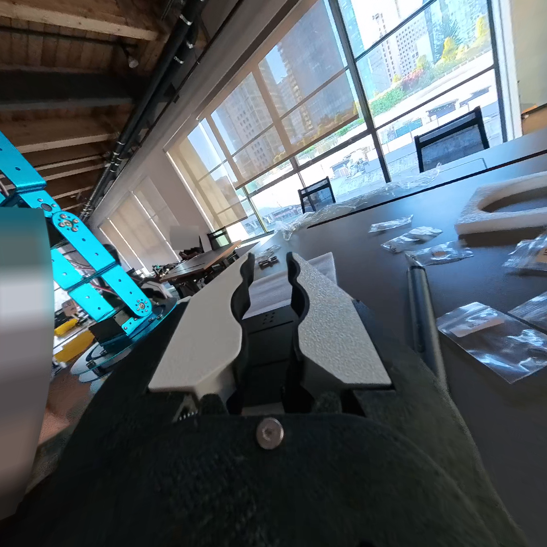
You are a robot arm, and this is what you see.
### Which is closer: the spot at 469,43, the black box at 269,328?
black box at 269,328

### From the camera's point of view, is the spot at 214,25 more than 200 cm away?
yes

